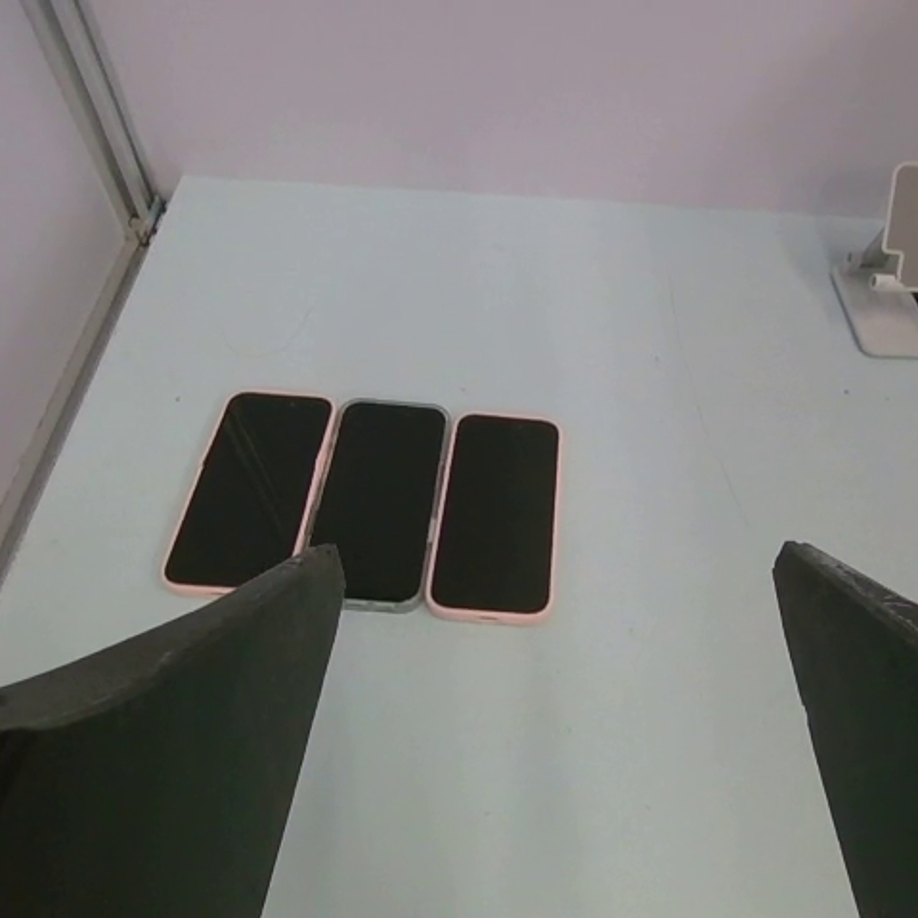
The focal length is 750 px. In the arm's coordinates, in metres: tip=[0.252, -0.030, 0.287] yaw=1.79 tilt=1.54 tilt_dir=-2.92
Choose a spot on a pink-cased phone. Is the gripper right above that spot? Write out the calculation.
Pink-cased phone: at (327, 435)
Where the gripper would land: (511, 840)
Gap right in the image ≈ -0.131 m
Gap up in the image ≈ 0.239 m
Image right, in the arm's axes = (cos(yaw), sin(yaw)) = (cos(1.79), sin(1.79)) = (-0.217, 0.976)
Image up, in the arm's axes = (-sin(yaw), cos(yaw)) = (-0.976, -0.217)
Move = gap right × image right + gap up × image up = -0.131 × (-0.217, 0.976) + 0.239 × (-0.976, -0.217) = (-0.205, -0.180) m
Target = tip + move = (0.252, -0.030) + (-0.205, -0.180) = (0.047, -0.210) m
Length of the move = √((-0.205)² + (-0.180)²) = 0.273 m
Lined up (within 0.02 m)? 0.273 ≥ 0.02, so no
